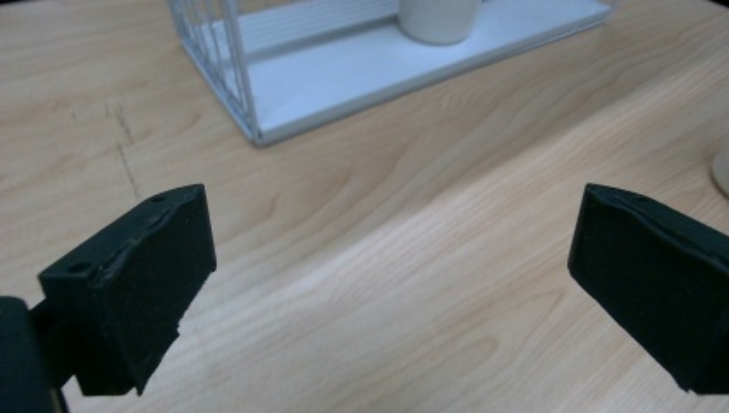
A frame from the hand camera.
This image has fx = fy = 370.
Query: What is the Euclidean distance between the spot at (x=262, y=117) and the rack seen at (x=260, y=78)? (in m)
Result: It comes to 0.044 metres.
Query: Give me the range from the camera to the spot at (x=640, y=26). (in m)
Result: I'd say 0.401 metres.
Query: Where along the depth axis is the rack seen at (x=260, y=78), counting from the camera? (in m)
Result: Approximately 0.269 metres.
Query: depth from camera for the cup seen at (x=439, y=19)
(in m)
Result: Roughly 0.291 metres from the viewpoint.
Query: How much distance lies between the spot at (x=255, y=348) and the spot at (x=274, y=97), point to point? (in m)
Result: It's about 0.165 metres.
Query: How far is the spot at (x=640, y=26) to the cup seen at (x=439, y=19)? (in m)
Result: That's roughly 0.269 metres.
